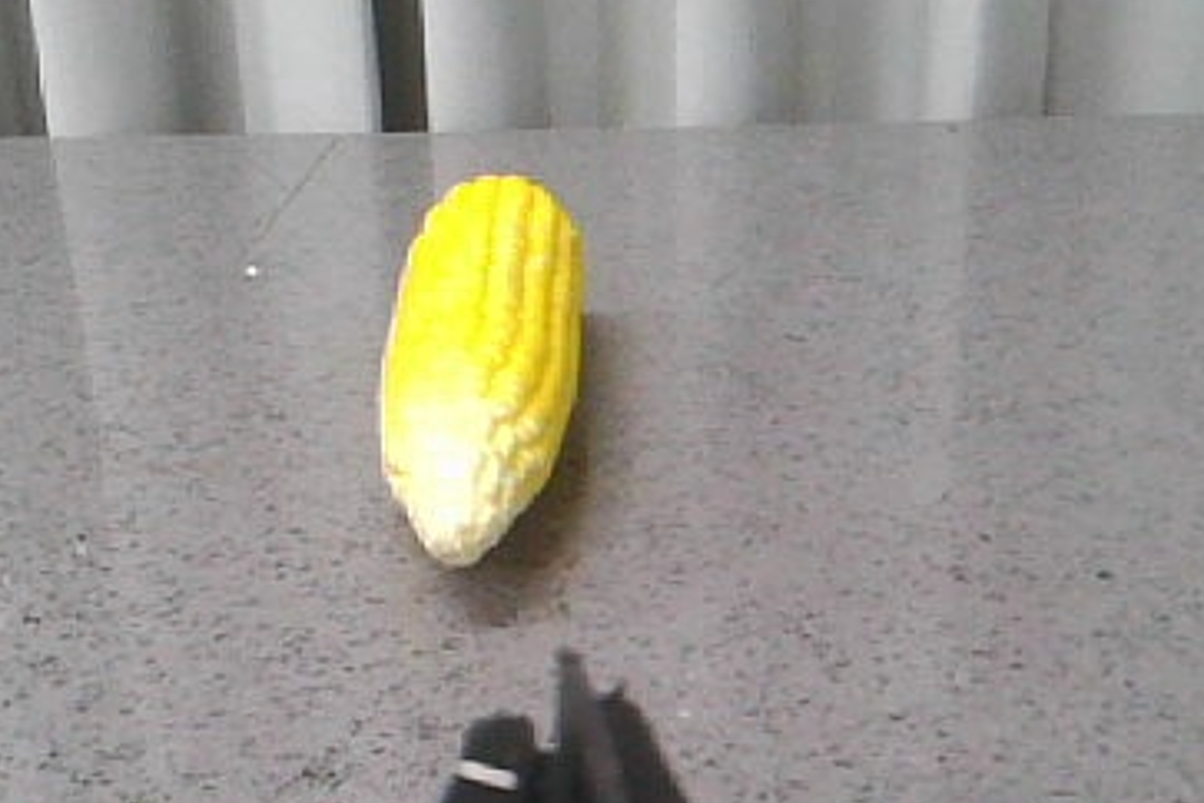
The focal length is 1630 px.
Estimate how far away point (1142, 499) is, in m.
0.375
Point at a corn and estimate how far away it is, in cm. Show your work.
Location: (482, 360)
Edge pixels: (382, 366), (574, 376)
Size in pixels = √((574 − 382)² + (376 − 366)²) = 192 px
True size ≈ 4.4 cm
Distance from the camera = focal length × true size / size in pixels = 1630 × 4.4 / 192 = 37.4 cm
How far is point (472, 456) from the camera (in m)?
0.333
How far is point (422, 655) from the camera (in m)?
0.323
